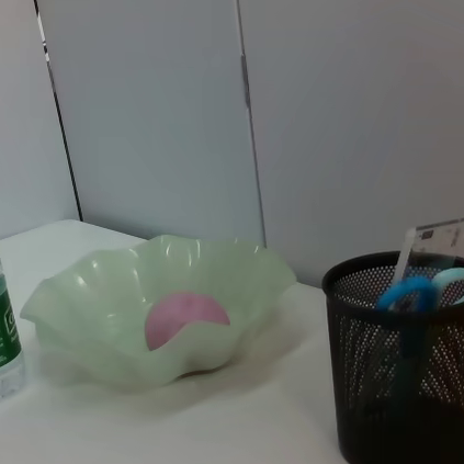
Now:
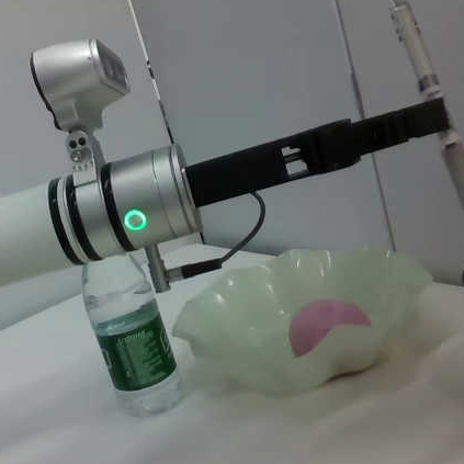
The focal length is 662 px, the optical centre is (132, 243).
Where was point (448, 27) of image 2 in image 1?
[341, 18]
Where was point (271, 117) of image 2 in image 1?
[158, 94]
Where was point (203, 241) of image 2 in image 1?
[80, 218]
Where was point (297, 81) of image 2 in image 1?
[188, 58]
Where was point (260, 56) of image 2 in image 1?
[153, 26]
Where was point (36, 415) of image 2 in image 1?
out of view
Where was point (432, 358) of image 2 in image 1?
[286, 361]
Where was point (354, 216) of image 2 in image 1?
[230, 207]
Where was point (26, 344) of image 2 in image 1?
out of view
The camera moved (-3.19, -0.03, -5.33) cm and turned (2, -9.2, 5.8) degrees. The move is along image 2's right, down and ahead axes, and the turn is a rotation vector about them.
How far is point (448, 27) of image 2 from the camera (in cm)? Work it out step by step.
In image 1: (341, 18)
Lens distortion: too large to triangulate
Depth by eye ~ 53.5 cm
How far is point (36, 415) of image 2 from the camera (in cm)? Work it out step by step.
In image 1: out of view, so can't triangulate
Depth by eye ~ 64.5 cm
